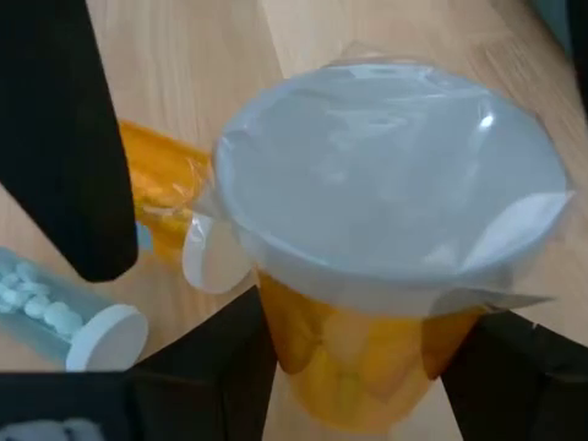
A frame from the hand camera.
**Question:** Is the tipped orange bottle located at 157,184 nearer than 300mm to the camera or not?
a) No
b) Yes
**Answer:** b) Yes

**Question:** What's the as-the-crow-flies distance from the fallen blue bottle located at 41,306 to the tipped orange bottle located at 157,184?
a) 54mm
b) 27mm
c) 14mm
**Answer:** a) 54mm

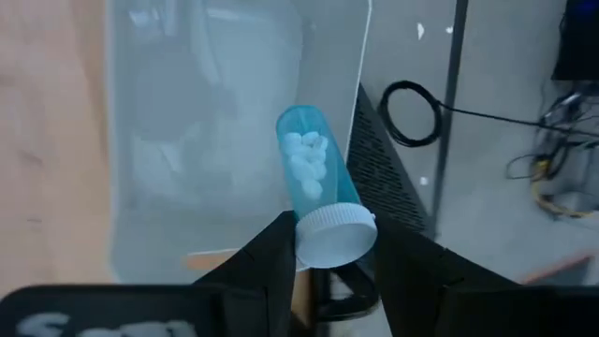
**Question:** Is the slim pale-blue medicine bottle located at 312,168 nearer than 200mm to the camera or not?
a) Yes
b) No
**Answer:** a) Yes

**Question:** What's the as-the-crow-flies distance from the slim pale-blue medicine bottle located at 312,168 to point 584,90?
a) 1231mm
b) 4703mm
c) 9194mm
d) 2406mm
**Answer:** d) 2406mm

